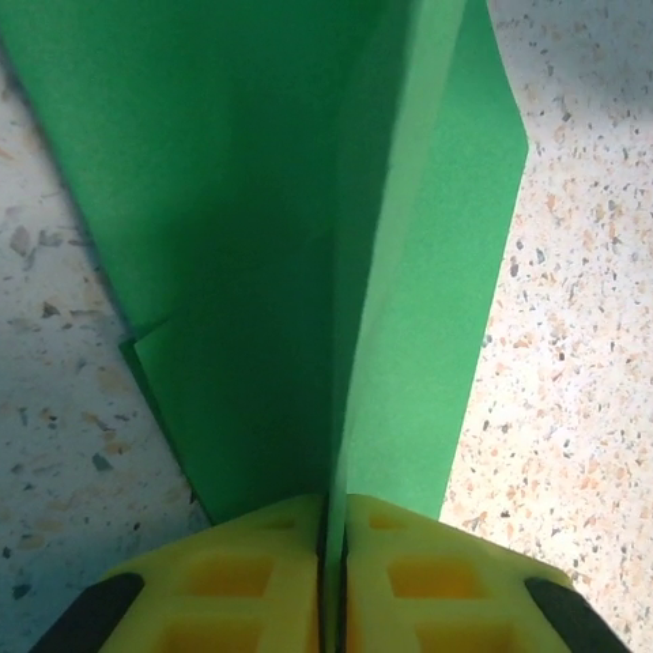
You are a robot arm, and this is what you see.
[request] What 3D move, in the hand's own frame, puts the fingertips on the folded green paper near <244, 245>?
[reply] left 14 mm, up 46 mm and forward 13 mm
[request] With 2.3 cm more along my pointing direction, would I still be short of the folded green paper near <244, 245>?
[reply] no
